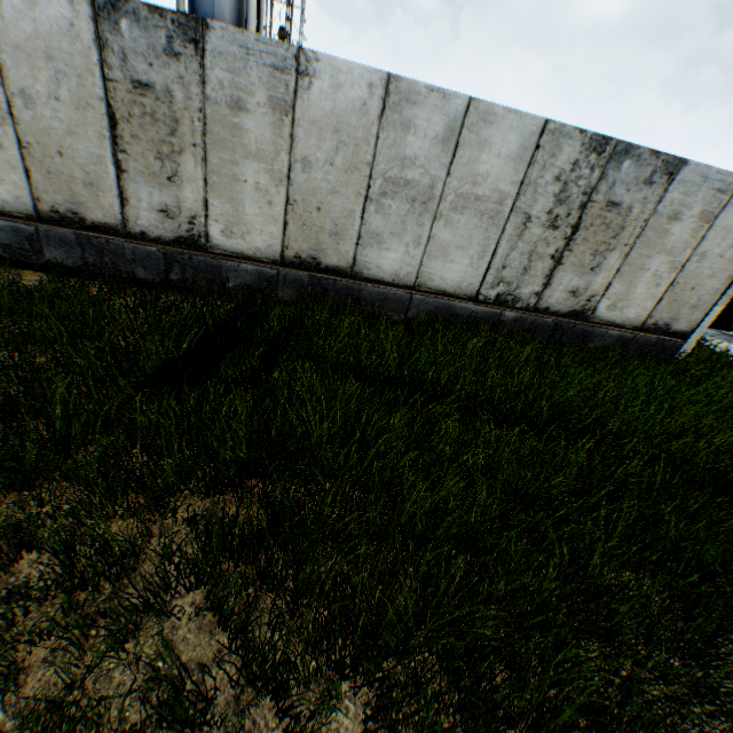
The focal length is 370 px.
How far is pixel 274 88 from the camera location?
5004mm

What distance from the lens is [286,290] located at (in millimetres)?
6574

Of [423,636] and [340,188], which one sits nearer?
[423,636]

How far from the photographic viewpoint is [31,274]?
19.7 ft

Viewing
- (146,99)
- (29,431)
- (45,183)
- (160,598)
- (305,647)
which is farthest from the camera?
(45,183)

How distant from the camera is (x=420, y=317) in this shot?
22.5ft

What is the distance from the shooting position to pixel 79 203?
5.61 m

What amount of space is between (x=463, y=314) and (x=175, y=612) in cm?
618

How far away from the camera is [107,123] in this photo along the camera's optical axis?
508 centimetres

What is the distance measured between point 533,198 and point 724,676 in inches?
239

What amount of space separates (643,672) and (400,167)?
6.39 m

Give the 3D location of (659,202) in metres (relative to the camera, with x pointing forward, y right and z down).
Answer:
(6.21, 4.96, -2.79)

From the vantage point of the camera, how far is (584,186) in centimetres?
599

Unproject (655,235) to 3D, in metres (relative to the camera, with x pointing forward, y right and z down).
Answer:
(6.54, 5.16, -2.34)

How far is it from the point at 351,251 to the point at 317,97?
2.17 metres

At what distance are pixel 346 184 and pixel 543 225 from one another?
342cm

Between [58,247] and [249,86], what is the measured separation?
3.97 m

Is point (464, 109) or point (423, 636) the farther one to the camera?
point (464, 109)

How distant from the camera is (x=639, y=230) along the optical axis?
6465 mm

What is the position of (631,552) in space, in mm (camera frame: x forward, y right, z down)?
(3490, 2525, 1772)

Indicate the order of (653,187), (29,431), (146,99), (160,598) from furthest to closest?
(653,187)
(146,99)
(29,431)
(160,598)

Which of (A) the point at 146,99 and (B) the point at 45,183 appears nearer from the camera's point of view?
(A) the point at 146,99

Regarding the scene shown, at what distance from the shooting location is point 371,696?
90.5 inches
